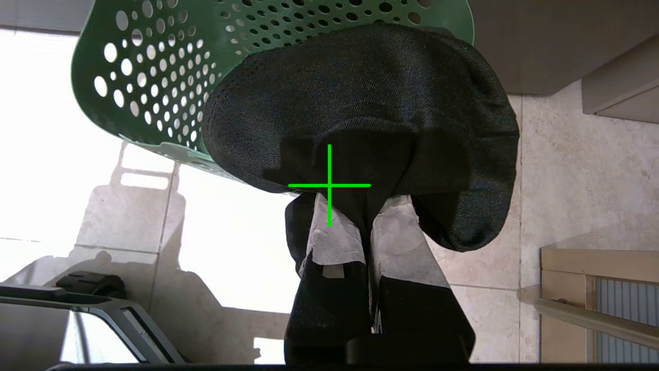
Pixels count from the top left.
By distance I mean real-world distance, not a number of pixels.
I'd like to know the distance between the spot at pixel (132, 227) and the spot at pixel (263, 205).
22.7 centimeters
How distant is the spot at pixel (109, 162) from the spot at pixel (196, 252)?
22.7 centimeters
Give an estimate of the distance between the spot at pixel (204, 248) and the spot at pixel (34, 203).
29.9 centimeters
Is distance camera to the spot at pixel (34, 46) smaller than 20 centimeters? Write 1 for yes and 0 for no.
0
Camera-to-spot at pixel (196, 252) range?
58.4 centimeters
